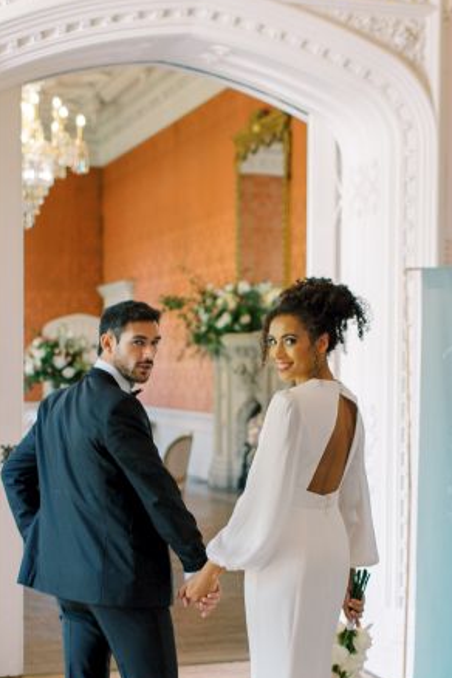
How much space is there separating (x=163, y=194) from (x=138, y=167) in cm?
132

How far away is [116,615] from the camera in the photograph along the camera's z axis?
391 centimetres

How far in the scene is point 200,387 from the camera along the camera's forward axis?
1686 centimetres

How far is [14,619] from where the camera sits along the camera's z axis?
22.5 ft

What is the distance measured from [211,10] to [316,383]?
3.50 m

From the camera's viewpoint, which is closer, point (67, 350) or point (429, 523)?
point (429, 523)

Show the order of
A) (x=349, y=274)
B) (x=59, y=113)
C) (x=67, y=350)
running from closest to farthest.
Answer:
(x=349, y=274) → (x=67, y=350) → (x=59, y=113)

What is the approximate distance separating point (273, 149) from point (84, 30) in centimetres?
856

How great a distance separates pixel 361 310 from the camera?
3.88 m

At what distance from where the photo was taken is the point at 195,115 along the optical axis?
16.9m

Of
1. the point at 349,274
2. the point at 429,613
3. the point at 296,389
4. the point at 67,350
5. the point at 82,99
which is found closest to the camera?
the point at 296,389

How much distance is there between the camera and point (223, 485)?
1556 cm

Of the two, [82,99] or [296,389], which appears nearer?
[296,389]

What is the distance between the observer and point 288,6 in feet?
22.0

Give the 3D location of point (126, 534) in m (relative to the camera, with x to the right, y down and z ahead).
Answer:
(-0.31, 0.61, 3.90)

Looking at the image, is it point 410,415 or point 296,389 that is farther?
point 410,415

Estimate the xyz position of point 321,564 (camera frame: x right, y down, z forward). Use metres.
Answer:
(0.28, 0.66, 3.63)

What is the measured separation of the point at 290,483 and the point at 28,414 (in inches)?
519

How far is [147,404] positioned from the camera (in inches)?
768

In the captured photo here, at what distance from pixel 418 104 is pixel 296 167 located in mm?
6716

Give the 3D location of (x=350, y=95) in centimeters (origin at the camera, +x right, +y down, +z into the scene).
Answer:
(69, -135, 701)

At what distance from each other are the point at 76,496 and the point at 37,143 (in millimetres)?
8511

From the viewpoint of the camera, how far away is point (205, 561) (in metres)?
3.78
